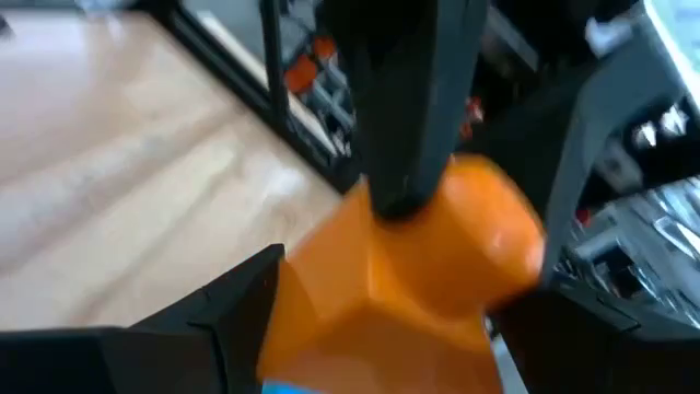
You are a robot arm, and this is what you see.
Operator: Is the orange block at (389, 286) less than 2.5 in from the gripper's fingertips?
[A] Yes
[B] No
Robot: A
